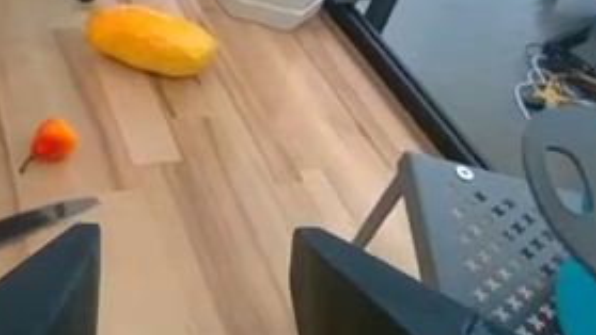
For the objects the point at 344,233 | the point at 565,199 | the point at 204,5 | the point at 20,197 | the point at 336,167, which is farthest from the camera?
the point at 204,5

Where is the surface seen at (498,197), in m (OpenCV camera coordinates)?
(0.100, 0.015, 0.387)

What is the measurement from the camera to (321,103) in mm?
669

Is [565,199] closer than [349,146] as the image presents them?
Yes

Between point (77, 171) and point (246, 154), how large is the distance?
14.6cm

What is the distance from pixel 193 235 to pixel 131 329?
0.09 meters

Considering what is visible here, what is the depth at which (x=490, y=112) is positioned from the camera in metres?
2.46

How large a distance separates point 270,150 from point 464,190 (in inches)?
9.40

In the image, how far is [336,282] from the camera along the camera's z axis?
90mm

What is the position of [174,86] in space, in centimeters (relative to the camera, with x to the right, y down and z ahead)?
(-11.0, -7.2, 60.9)

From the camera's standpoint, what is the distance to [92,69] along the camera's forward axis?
586 millimetres

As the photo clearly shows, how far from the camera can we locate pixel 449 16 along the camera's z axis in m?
2.90

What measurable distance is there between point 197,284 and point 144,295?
0.130 feet

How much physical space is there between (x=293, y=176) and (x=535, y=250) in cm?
24.8

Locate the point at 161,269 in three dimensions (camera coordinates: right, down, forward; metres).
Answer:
(-0.092, 0.069, 0.464)

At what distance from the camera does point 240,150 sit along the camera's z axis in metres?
0.58

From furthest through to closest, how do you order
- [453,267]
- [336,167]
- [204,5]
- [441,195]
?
[204,5], [336,167], [441,195], [453,267]

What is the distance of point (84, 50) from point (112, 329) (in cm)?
28.7

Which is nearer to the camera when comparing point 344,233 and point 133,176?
point 133,176

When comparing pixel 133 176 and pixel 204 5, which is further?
pixel 204 5

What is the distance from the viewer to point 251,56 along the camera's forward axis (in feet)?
2.25

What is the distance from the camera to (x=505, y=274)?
348 millimetres

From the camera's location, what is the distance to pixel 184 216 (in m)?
0.51
